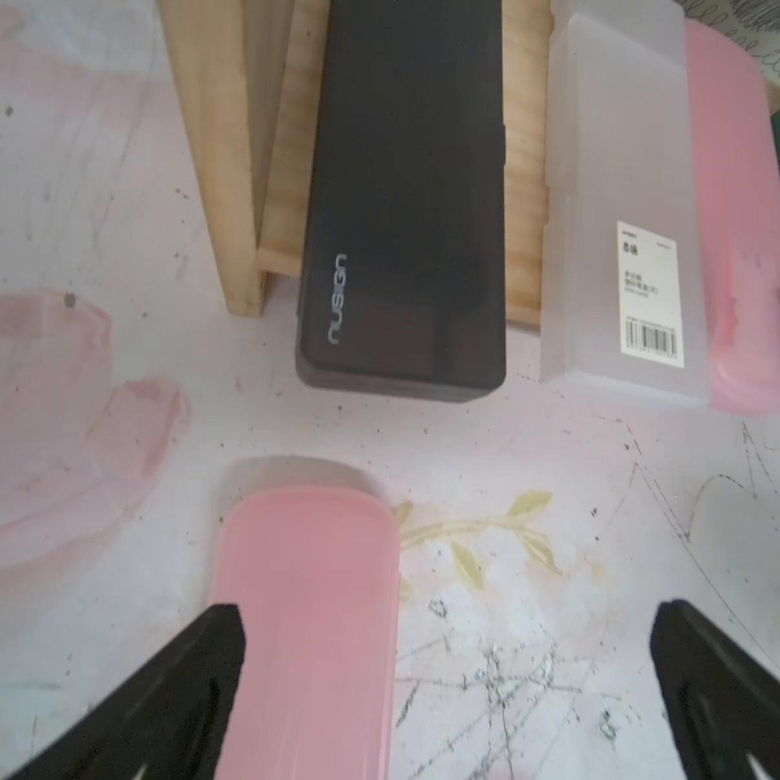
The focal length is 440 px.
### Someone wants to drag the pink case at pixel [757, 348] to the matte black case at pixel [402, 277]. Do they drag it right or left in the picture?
left

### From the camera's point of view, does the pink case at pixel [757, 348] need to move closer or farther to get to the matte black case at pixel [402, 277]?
closer

